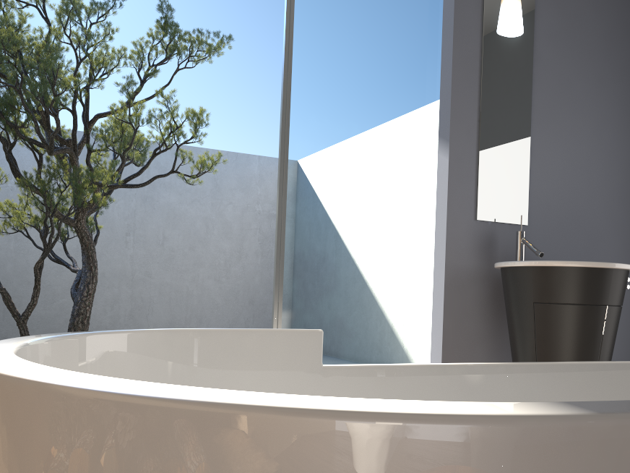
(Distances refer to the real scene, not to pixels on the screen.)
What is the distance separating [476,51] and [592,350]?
1.67 metres

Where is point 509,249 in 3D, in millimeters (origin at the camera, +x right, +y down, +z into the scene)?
(1067, 74, 3498)

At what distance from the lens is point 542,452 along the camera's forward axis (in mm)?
402

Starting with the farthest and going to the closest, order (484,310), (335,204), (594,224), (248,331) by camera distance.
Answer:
(594,224)
(484,310)
(335,204)
(248,331)

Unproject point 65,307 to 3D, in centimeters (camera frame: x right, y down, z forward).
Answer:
(-316, 89, 808)

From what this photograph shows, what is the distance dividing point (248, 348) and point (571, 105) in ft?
10.4

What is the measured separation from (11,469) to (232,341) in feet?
2.28

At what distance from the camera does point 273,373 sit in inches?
47.8

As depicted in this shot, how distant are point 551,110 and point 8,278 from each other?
6.69 metres

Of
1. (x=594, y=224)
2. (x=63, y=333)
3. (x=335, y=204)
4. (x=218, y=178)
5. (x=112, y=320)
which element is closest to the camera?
(x=63, y=333)

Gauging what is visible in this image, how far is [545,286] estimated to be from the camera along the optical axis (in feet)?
9.42

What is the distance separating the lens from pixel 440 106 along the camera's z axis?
137 inches

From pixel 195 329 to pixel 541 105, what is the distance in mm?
3058

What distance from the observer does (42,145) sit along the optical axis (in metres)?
4.82

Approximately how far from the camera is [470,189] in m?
3.41

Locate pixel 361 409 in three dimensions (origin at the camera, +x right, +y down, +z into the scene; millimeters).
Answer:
(30, 110, 400)

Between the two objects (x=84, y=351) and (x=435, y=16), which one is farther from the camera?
(x=435, y=16)

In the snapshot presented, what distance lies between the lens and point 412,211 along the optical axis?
11.1 ft

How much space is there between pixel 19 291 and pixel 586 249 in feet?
22.0

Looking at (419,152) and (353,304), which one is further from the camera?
(419,152)

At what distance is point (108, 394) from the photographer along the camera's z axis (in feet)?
1.44

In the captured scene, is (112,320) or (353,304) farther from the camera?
(112,320)

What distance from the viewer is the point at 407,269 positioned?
11.0 ft
